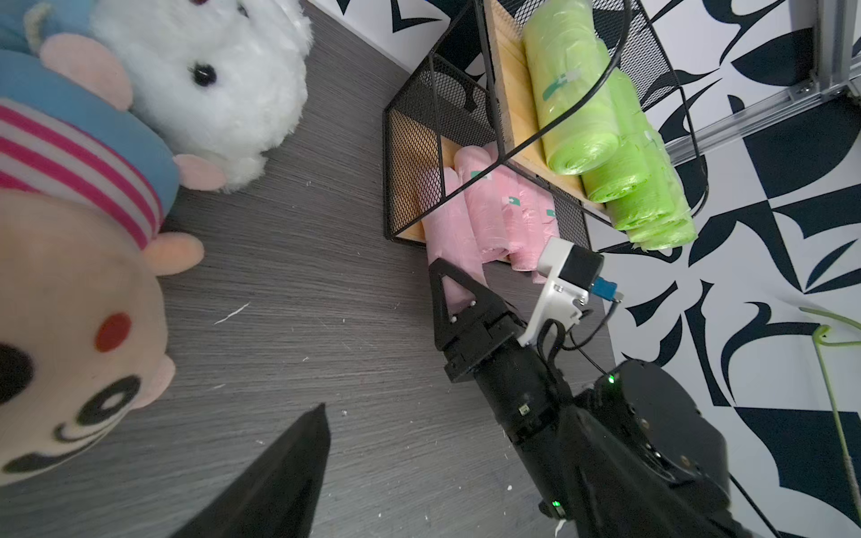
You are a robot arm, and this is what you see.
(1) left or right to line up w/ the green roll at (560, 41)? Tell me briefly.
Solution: It's right for the green roll at (560, 41).
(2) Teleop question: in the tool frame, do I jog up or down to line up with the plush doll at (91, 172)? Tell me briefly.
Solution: It's up.
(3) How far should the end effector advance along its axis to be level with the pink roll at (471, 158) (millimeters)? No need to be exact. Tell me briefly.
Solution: Estimated 323 mm.
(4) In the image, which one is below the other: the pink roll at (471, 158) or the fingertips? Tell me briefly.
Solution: In the image, the fingertips are below the pink roll at (471, 158).
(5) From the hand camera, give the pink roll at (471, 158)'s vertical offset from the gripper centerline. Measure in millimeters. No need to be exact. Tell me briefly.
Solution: Roughly 24 mm up.
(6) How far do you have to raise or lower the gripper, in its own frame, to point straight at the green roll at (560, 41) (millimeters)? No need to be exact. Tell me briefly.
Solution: Around 124 mm up, I think.
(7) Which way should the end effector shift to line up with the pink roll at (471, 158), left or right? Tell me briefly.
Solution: Pretty sure it's right.
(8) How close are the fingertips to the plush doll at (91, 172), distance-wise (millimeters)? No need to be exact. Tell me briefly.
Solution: About 183 mm from the plush doll at (91, 172).
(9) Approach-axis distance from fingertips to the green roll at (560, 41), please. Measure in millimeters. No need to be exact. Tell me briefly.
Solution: Something like 224 mm.
